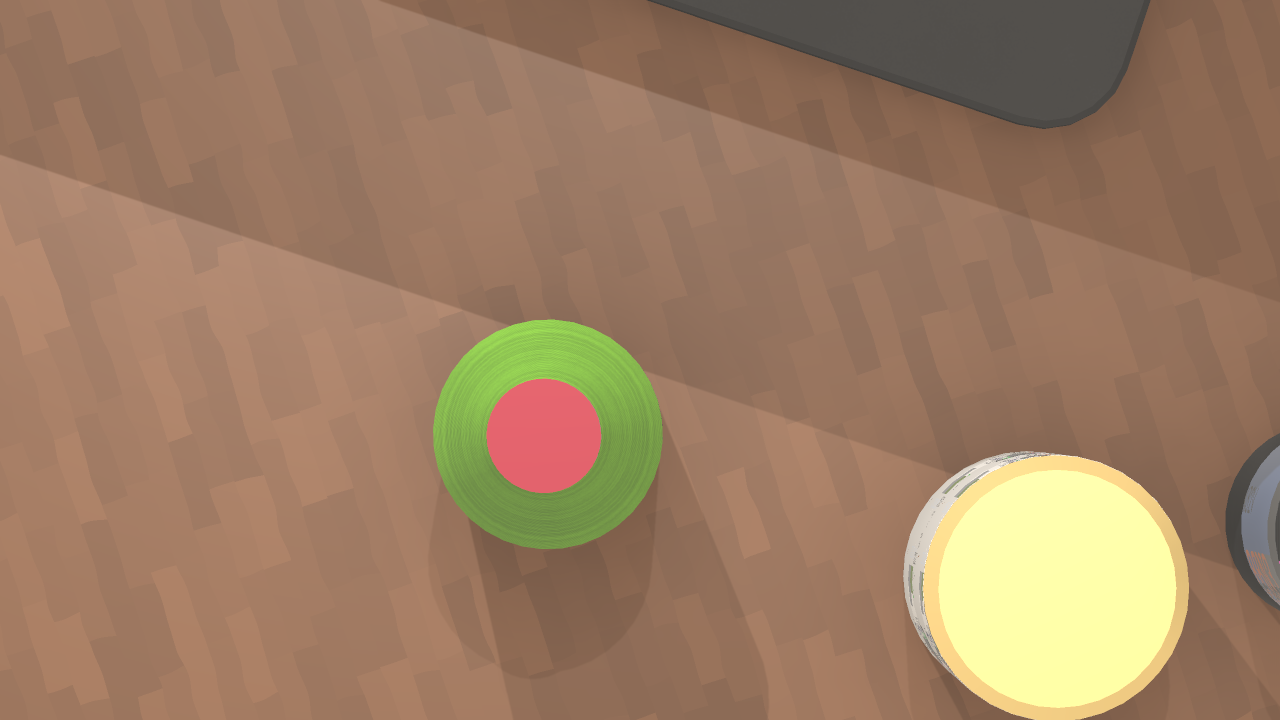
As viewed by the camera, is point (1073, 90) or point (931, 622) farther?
point (1073, 90)

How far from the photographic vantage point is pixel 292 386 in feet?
4.777

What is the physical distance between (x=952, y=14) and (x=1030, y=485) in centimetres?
17.2

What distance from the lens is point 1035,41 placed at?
4.747 ft

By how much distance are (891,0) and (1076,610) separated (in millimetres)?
209

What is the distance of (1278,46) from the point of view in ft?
4.779

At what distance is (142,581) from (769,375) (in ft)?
0.650

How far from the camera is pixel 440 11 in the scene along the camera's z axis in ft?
4.780

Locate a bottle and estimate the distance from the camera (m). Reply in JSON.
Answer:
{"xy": [547, 434], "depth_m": 1.270}

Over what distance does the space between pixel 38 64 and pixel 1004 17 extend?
0.290 metres

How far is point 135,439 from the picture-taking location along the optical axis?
145.6 centimetres

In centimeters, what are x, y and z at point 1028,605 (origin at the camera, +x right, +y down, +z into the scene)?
(10.8, 6.8, 134.5)

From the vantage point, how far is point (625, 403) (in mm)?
1310

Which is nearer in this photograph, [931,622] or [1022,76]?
[931,622]

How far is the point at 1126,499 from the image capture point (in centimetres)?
134.6

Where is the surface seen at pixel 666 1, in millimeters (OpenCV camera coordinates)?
(8, -107, 1448)

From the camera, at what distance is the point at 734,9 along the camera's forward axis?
144.7 cm

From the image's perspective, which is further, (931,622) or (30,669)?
(30,669)
